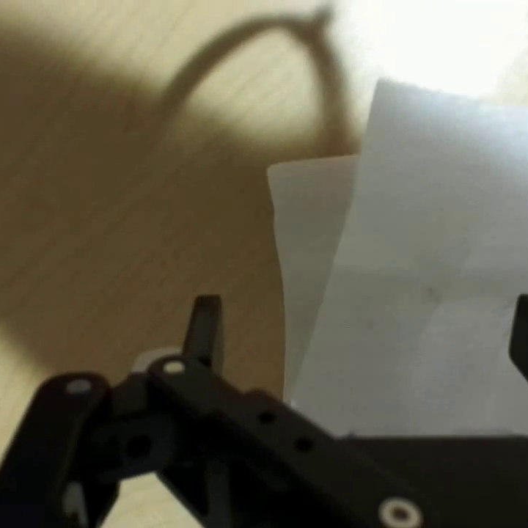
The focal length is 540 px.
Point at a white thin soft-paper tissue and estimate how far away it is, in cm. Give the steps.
Pixel: (474, 167)
Edge pixels: (340, 240), (523, 290)
Span in the image = √((523 - 340)² + (290 - 240)²) = 190 px
Real span ≈ 7.6 cm
Depth = focal length × real span / span in the image = 540 × 7.6 / 190 = 21.6 cm
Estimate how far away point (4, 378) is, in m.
0.306
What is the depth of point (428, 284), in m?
0.224
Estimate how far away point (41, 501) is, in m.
0.080
